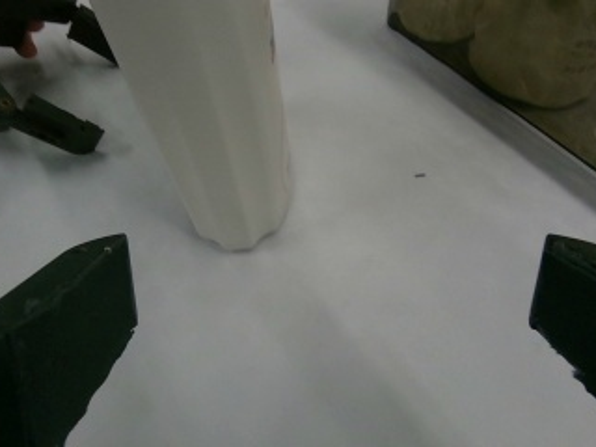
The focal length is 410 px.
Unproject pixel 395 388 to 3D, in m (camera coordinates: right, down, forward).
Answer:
(0.039, 0.066, 0.163)

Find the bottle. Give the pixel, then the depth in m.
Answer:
(209, 112), 0.130 m

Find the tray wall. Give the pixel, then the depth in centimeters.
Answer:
(593, 138), 20.3 centimeters

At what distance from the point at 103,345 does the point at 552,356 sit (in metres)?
0.171

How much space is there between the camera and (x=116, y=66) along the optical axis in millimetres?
288

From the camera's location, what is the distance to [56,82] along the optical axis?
282mm

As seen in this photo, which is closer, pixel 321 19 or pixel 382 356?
pixel 382 356

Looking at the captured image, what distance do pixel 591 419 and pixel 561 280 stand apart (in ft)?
0.384

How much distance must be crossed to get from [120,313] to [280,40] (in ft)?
0.856

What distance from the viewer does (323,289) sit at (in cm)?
18.7

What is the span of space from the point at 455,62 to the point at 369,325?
179 millimetres

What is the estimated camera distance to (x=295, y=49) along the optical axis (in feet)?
0.931

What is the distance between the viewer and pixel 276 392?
0.165 m

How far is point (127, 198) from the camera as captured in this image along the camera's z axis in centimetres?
22.3

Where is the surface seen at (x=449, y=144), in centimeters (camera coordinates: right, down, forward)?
(8.6, -4.5, 22.9)

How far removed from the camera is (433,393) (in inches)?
6.33

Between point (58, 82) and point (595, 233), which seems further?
point (58, 82)

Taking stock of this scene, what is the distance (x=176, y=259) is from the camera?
0.656 feet
